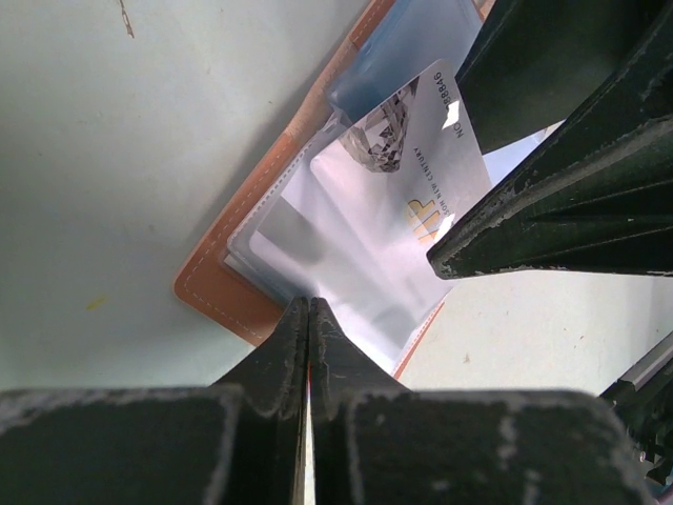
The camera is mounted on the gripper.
the surface at <196, 33> behind the surface at <592, 104> (depth) (mm): 25
closer to viewer the surface at <17, 208> vs the surface at <395, 57>: surface at <17, 208>
the surface at <333, 181> depth estimate (mm): 144
sensor-to-surface at <113, 193> distance (mm): 116
line length the surface at <395, 57> to the surface at <17, 208> (mm): 131
camera depth of the surface at <48, 48> (mm): 103
